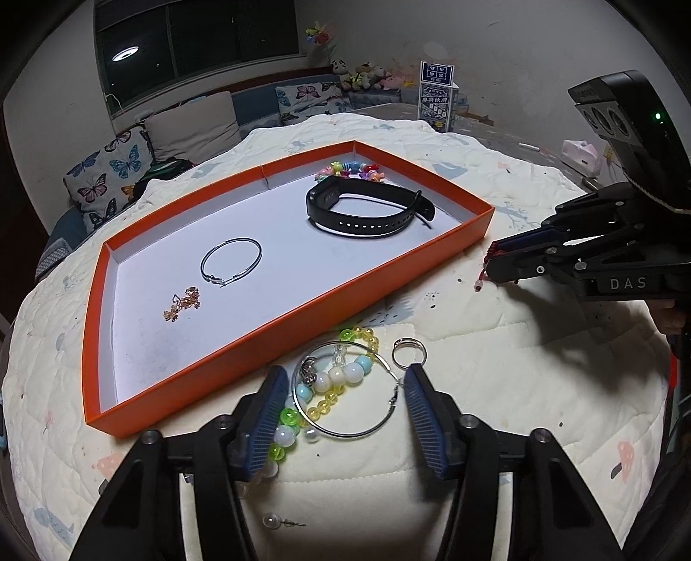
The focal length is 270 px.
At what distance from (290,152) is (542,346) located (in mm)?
364

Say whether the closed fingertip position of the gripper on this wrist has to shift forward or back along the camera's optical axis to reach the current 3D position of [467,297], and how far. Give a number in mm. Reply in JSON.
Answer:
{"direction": "forward", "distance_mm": 24}

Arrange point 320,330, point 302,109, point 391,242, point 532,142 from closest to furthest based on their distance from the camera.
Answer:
point 320,330 < point 391,242 < point 532,142 < point 302,109

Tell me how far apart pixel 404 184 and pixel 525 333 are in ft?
0.60

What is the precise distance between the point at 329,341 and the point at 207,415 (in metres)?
0.08

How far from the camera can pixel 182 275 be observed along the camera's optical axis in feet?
0.58

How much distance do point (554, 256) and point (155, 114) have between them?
2.39 m

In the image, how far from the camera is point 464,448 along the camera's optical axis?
6.6 cm

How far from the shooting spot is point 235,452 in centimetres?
6.5

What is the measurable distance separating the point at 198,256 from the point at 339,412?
16.5 cm

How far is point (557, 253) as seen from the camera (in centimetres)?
10.9

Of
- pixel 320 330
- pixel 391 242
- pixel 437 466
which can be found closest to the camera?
pixel 437 466

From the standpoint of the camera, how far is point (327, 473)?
9.7 cm

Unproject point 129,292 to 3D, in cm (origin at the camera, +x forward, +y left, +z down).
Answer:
(16.8, 18.1, -0.6)

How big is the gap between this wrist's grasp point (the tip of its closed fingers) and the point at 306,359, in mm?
21

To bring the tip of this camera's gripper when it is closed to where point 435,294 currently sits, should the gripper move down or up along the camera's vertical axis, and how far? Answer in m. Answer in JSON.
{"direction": "up", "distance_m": 0.038}

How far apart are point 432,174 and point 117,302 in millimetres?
297

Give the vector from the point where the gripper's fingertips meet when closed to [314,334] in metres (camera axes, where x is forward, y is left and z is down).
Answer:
(0.007, 0.016, -0.016)

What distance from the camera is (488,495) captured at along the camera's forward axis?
45 mm

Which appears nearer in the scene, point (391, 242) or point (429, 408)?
point (429, 408)

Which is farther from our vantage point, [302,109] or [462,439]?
[302,109]

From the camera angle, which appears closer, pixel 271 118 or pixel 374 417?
pixel 374 417

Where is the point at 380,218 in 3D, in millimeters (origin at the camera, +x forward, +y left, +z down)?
(181, -25, -58)

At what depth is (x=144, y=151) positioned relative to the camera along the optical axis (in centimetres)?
108.5

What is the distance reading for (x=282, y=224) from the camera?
210mm

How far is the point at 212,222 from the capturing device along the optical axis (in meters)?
0.22

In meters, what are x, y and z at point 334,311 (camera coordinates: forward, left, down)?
(0.133, 0.006, 0.006)
